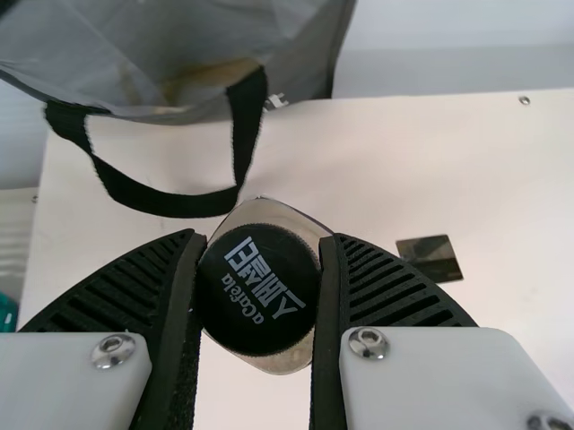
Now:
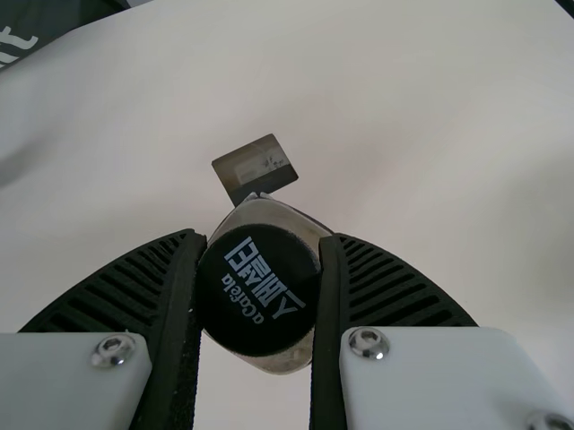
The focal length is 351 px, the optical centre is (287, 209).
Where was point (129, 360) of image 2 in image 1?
on the gripper
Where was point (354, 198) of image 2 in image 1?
[506, 312]
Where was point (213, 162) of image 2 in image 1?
[396, 242]
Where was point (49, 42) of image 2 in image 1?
[287, 105]
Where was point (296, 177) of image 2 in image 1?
[460, 278]
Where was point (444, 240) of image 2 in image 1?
out of view
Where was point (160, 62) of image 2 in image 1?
[366, 147]
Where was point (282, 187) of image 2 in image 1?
[448, 282]
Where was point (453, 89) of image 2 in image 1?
out of view
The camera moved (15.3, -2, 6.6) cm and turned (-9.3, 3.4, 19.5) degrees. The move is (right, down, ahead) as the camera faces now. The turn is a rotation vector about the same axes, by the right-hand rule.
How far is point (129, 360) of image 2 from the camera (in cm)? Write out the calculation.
Match in image 1: it moves with the camera, so can't triangulate
Estimated depth ≈ 6.4 cm
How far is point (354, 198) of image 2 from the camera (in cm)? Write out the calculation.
Match in image 1: (506, 312)
Lens distortion: small
With the camera's turn undone = (506, 312) rotated by (9.3, -3.4, -19.5) degrees = (486, 180)
Shift in x = 486 − 354 = 132 px
Pixels from centre = 486 − 287 = 199 px
Depth = (focal length × move right − pixels from centre × move ahead) / shift = (351 × 15.3 − 199 × 6.6) / 132 = (5370.3 − 1313.4) / 132 = 4056.9 / 132 = 30.7 cm
